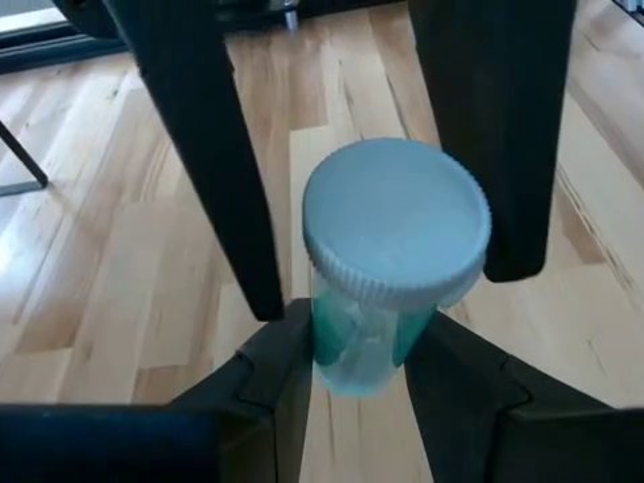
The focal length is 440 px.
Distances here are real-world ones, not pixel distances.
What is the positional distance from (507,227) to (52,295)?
1.006 feet

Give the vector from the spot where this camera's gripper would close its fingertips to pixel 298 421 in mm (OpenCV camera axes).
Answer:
(-15, 11, -34)

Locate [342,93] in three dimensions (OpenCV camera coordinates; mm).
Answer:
(19, -132, 387)

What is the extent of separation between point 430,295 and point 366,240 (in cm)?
1.1

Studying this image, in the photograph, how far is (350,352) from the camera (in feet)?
0.291

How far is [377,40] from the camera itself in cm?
43.8

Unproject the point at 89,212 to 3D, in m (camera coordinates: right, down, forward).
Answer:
(-0.180, -0.022, 0.336)

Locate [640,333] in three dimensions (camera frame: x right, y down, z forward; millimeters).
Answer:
(159, 46, 213)

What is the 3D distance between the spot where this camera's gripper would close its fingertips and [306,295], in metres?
0.150

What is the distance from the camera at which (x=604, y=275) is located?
0.236 metres

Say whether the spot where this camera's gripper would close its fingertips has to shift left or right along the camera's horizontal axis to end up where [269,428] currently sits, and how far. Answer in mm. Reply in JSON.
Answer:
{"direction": "left", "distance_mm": 17}

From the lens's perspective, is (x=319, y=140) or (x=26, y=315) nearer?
(x=26, y=315)

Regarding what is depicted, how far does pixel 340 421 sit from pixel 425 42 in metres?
0.179

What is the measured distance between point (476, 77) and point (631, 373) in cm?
20.5

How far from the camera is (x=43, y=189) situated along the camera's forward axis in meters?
0.364

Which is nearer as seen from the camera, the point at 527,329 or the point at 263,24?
the point at 527,329

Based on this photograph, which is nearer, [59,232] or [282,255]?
[282,255]

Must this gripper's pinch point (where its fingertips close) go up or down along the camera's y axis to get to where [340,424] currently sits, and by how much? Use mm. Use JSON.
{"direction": "down", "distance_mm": 68}

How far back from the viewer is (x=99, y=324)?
268 millimetres

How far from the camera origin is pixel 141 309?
0.885 ft

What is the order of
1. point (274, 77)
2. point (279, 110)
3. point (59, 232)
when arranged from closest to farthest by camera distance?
point (59, 232)
point (279, 110)
point (274, 77)

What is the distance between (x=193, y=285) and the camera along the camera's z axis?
276 mm

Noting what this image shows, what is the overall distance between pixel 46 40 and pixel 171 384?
513 millimetres

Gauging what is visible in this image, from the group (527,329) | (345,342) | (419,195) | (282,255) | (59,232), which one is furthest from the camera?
(59,232)

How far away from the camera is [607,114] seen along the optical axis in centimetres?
31.7

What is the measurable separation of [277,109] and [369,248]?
0.352m

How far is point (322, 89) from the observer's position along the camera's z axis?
1.304 feet
